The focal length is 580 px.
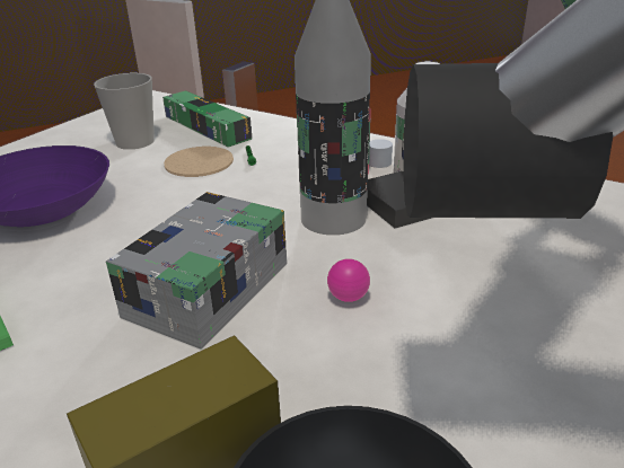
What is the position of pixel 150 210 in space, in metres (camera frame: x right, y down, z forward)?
(-0.198, -0.029, 0.712)

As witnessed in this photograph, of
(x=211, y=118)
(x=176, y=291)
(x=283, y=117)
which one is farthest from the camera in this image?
(x=283, y=117)

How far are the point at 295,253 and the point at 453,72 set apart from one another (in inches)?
13.58

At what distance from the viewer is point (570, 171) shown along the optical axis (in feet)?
0.954

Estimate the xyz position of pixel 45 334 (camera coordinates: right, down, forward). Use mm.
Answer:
(-239, 90, 516)

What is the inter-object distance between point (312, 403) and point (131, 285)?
0.186 meters

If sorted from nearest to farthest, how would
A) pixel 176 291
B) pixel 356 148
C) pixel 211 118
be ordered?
1. pixel 176 291
2. pixel 356 148
3. pixel 211 118

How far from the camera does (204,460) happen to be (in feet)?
1.145

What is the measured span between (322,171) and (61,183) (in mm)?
375

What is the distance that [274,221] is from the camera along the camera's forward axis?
558 mm

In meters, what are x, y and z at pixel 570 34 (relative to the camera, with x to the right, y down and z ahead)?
(0.117, -0.091, 0.271)

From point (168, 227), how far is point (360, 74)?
9.23 inches

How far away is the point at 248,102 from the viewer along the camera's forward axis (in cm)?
267.2

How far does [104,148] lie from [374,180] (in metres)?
0.435

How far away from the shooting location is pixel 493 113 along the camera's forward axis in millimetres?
289

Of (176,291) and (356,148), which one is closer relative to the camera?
(176,291)

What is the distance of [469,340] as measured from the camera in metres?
0.498

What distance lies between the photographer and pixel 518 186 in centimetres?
29.8

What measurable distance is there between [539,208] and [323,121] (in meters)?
0.311

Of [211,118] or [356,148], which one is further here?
[211,118]

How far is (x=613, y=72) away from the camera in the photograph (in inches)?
10.33

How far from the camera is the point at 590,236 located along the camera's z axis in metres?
0.634
